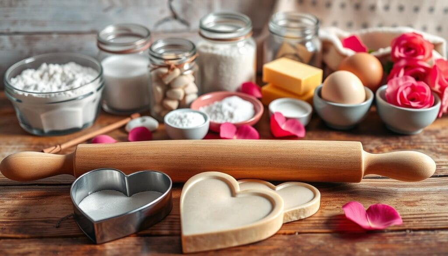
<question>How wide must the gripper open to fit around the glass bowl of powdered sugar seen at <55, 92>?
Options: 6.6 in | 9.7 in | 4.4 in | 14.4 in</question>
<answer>4.4 in</answer>
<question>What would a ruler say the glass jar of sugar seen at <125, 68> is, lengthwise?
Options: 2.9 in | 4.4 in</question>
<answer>4.4 in</answer>
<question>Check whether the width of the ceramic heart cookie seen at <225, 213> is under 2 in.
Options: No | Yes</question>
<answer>No</answer>
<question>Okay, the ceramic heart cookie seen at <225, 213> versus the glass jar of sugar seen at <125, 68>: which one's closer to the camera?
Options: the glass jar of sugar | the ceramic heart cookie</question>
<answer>the ceramic heart cookie</answer>
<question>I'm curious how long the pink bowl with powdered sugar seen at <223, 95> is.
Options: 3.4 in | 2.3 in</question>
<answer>3.4 in</answer>
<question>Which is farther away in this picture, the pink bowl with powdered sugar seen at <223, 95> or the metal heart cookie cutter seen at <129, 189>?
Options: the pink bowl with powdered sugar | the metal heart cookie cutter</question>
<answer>the pink bowl with powdered sugar</answer>
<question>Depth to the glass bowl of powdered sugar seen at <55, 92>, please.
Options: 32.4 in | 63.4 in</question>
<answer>32.4 in</answer>
